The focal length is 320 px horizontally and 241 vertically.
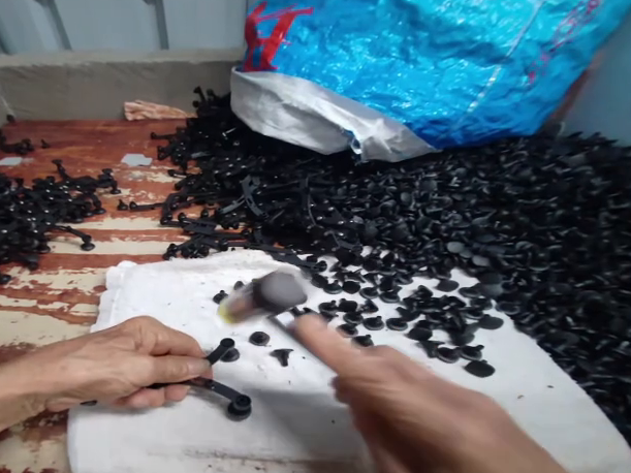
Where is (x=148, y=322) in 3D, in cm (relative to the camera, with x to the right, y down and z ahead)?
(-9.8, 6.7, 17.1)

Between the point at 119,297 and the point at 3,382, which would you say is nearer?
the point at 3,382

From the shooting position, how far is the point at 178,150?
0.53 m

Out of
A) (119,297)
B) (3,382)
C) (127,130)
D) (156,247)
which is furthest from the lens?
(127,130)

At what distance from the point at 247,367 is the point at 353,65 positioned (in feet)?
1.39

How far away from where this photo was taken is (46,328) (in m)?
0.22

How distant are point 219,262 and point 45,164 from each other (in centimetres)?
44.1

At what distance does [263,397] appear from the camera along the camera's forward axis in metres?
0.21

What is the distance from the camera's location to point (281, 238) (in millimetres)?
392

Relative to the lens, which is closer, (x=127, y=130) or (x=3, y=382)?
(x=3, y=382)

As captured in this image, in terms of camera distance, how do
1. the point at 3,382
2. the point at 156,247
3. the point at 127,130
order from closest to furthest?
the point at 3,382
the point at 156,247
the point at 127,130

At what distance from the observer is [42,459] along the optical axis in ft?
0.45

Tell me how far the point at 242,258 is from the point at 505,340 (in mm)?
232

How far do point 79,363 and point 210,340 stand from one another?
0.12 m

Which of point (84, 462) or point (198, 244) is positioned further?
point (198, 244)

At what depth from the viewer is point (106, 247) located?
0.33m

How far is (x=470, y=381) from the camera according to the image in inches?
10.17

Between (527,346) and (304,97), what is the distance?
0.37 m

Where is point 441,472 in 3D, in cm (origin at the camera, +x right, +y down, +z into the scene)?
(4.8, 11.5, 11.9)

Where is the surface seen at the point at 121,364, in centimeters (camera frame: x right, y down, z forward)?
(-9.6, 8.5, 13.3)

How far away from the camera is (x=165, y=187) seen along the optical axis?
466 mm

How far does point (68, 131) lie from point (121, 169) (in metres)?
0.23

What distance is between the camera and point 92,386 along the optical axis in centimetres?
12.0
